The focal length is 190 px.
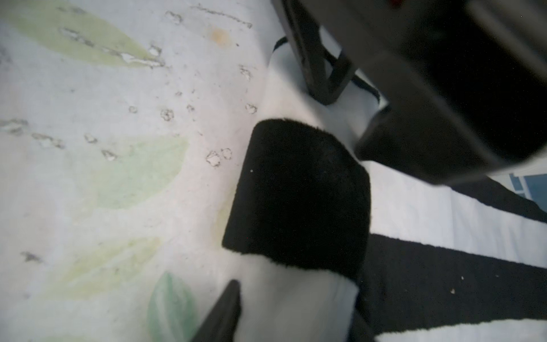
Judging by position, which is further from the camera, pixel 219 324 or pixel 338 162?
pixel 338 162

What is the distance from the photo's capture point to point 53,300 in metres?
0.07

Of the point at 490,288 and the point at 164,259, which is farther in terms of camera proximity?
the point at 490,288

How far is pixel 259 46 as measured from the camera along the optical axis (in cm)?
14.1

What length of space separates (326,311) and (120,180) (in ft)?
0.34

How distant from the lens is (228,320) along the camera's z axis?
0.07m

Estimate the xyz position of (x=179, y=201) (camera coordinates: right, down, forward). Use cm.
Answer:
(-4.9, 1.3, 9.9)

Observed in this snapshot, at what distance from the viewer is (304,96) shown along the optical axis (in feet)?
0.36

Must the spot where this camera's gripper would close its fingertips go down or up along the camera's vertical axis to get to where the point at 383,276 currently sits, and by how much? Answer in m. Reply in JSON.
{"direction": "down", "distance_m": 0.021}

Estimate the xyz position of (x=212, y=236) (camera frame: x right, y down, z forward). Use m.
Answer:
(-0.033, 0.030, 0.103)

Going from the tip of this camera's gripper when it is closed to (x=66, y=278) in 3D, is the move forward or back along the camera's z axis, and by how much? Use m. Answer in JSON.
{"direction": "back", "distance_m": 0.019}

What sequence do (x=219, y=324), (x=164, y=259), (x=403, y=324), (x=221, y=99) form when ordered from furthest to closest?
(x=403, y=324) > (x=221, y=99) > (x=164, y=259) > (x=219, y=324)

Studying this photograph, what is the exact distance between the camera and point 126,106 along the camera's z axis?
0.317 feet

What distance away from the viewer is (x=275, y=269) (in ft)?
0.26

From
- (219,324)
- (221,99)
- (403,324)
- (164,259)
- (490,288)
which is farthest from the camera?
(490,288)

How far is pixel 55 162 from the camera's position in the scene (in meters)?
0.08

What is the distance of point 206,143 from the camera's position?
0.11 m

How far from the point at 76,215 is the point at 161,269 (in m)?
0.04

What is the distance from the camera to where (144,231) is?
90 mm

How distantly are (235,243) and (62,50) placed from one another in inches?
4.58

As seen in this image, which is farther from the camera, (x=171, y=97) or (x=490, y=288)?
(x=490, y=288)

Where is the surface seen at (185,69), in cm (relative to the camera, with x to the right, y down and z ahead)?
(-5.3, -5.8, 11.3)

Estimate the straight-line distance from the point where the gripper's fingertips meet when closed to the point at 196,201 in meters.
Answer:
0.06

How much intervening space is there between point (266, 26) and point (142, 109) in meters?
0.11

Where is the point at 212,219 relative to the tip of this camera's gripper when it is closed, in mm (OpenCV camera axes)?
(-35, -28, 9)
